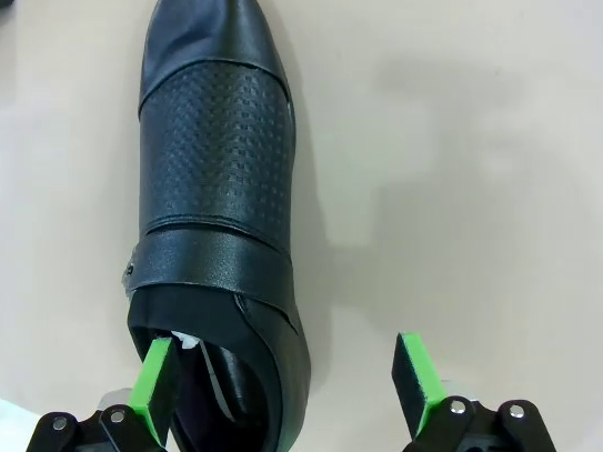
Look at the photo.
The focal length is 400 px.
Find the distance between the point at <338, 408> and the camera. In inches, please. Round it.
10 in.
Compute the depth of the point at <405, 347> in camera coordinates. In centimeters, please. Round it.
12 cm.
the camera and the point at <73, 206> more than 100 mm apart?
Yes.
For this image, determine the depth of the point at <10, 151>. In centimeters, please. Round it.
26 cm.
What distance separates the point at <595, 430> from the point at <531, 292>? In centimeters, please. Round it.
15 cm.
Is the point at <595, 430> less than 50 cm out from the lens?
Yes.
